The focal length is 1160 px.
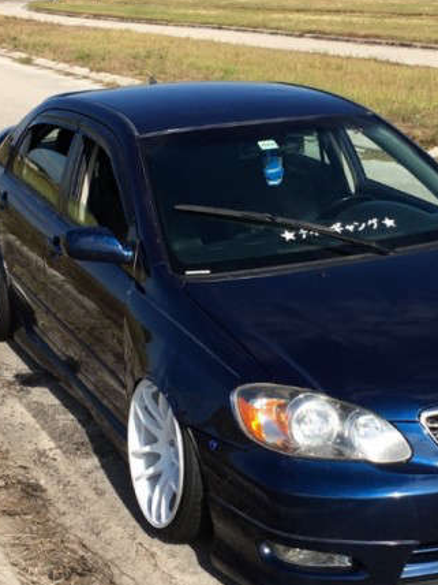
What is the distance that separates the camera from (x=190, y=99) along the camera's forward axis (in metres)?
5.37

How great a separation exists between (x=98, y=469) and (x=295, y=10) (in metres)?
66.8

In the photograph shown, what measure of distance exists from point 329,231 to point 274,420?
1235mm

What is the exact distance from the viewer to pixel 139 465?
4221mm

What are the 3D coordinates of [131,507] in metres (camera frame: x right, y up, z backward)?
(-0.33, -0.82, -4.50)

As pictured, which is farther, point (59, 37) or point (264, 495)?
point (59, 37)

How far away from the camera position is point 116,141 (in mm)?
4937

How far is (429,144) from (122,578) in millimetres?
9502

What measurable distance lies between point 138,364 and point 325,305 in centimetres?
71

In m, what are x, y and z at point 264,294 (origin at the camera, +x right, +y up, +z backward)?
(0.16, -0.01, -4.03)

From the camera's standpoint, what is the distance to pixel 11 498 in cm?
461

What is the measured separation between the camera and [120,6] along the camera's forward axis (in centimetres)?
8059

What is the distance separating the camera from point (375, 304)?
3.94 metres

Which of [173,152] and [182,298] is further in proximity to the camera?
[173,152]

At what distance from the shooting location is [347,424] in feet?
11.1

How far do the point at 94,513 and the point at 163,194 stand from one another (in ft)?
4.11

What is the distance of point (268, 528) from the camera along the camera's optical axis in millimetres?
3389

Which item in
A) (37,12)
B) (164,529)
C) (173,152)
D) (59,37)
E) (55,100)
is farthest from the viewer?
(37,12)

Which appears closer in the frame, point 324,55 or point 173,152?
point 173,152

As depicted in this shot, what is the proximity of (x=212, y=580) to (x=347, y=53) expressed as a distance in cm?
2596

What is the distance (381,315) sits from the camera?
12.6 ft

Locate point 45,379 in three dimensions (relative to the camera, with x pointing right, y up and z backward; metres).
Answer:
(-0.87, -0.44, -5.96)

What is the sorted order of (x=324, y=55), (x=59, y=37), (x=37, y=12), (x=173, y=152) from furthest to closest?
(x=37, y=12) > (x=59, y=37) > (x=324, y=55) > (x=173, y=152)
